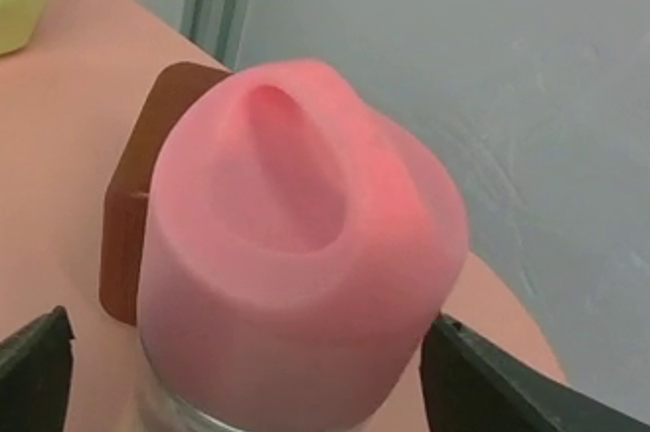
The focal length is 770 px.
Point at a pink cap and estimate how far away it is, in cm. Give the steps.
Pixel: (307, 245)
Opposite edges: (154, 171), (423, 332)
Apparent span = √((423 - 154)² + (332 - 171)²) = 313 px
Real span ≈ 3.9 cm
Depth = focal length × real span / apparent span = 770 × 3.9 / 313 = 9.6 cm
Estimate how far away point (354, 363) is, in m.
0.094
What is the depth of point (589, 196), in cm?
32.5
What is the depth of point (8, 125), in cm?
26.7
